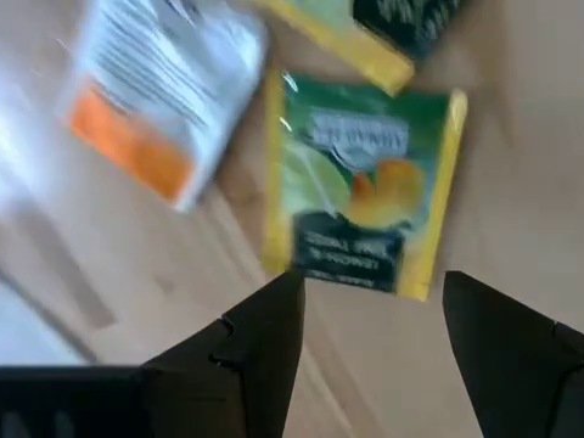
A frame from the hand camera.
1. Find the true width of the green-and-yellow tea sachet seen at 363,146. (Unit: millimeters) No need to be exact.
It's about 65 millimeters across.
